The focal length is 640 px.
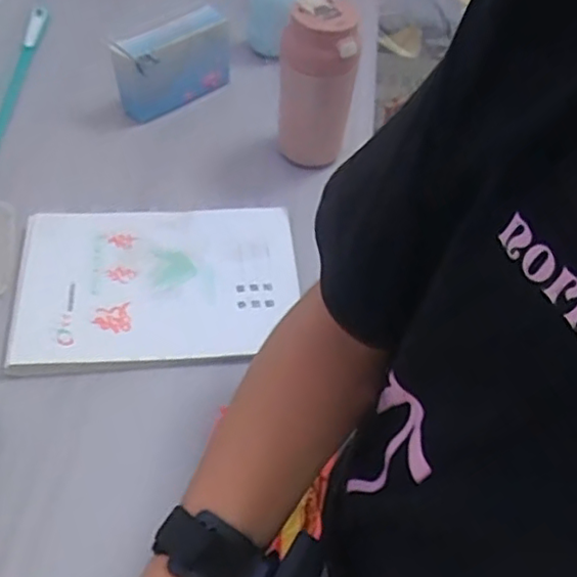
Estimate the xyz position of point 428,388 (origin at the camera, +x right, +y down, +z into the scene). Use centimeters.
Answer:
(9.1, 6.5, 42.3)

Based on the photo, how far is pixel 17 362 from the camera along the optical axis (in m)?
0.551

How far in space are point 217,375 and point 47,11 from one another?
0.621 metres

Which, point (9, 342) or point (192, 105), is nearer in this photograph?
point (9, 342)

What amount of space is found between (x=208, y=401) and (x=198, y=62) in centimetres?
42.6

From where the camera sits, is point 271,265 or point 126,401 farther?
point 271,265

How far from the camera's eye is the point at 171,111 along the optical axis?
0.784 metres

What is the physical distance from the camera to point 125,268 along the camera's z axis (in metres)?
0.626

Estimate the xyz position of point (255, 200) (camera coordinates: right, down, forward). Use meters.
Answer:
(-0.036, -0.094, 0.686)

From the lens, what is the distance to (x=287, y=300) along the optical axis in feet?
1.988

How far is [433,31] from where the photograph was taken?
1.534 m

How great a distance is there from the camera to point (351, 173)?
0.441 meters

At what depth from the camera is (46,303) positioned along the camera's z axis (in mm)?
586

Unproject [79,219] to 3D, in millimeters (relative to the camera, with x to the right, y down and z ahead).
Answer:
(-214, -71, 658)

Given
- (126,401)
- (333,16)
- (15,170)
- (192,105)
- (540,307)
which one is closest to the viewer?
(540,307)

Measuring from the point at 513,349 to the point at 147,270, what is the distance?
1.171ft

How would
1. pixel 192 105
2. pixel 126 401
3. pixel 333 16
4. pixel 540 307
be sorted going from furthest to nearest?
pixel 192 105, pixel 333 16, pixel 126 401, pixel 540 307

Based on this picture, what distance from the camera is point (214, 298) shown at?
2.004ft

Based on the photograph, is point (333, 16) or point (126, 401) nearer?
point (126, 401)

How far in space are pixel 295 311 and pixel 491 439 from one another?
0.153 metres

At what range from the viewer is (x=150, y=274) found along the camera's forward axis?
62.4 centimetres

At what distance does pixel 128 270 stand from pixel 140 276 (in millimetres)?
14

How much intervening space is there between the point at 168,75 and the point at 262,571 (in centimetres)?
57.4
